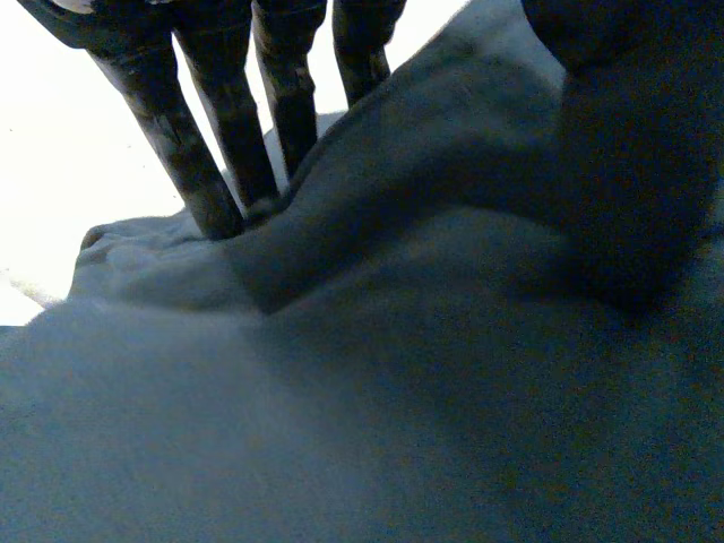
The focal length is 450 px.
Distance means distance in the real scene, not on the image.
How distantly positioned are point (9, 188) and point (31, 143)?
48mm

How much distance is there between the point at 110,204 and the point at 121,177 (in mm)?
30

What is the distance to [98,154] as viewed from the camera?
43.4cm

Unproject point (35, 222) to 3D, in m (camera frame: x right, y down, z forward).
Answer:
(-0.319, -0.052, 0.429)

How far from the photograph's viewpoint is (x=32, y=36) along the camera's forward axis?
405 mm

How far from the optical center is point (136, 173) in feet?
1.46

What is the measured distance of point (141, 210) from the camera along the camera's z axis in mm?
452

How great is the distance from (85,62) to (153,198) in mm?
138

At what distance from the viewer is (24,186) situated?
0.42 m

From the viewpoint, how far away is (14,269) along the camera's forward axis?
43.0cm

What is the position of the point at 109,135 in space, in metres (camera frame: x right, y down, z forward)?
(-0.250, -0.138, 0.434)

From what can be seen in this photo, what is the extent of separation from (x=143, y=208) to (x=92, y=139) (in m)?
0.08

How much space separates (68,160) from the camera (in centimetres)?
42.8

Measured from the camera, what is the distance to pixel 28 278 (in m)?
0.43

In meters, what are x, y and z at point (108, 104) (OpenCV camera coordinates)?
(-0.249, -0.167, 0.430)

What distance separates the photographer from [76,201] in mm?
435
